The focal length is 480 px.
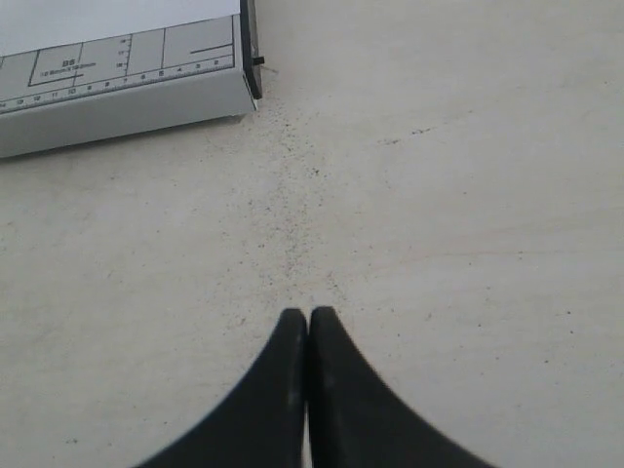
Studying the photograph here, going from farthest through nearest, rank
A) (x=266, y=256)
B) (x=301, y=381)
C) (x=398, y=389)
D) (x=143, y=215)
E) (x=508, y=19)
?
(x=508, y=19) > (x=143, y=215) > (x=266, y=256) > (x=398, y=389) > (x=301, y=381)

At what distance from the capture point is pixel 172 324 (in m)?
0.22

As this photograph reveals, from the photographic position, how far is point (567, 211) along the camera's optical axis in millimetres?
219

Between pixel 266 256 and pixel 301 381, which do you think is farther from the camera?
pixel 266 256

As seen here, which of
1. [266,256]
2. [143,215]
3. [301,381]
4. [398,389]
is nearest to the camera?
[301,381]

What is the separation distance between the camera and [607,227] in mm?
211

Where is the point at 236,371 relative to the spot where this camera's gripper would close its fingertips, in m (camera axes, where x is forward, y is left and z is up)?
(0.087, 0.031, -0.036)

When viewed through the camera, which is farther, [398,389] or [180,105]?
[180,105]

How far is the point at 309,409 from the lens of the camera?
100mm

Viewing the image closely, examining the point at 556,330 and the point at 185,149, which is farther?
the point at 185,149

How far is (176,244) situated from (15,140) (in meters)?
0.12

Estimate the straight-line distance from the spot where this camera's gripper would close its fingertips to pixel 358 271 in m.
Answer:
0.10

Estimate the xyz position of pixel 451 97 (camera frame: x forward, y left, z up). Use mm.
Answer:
(264, -77, 64)

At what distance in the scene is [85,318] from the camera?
23.2 cm

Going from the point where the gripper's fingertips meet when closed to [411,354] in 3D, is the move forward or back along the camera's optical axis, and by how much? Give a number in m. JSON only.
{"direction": "forward", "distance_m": 0.078}

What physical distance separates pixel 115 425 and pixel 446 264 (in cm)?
15.8

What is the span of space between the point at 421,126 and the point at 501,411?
0.469 feet

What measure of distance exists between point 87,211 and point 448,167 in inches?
7.65

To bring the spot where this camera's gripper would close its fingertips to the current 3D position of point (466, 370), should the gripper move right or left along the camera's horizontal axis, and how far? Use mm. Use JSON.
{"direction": "right", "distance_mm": 62}

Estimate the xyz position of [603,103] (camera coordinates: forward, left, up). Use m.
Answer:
(0.245, -0.148, 0.055)

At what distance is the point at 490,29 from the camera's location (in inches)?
11.19

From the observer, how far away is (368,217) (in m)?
0.23

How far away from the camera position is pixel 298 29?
0.31 m

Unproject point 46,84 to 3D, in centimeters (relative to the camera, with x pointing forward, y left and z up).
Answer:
(26.7, 14.5, 7.1)

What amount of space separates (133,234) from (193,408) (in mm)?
97

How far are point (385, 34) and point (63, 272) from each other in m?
0.23

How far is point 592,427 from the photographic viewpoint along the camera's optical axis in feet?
0.57
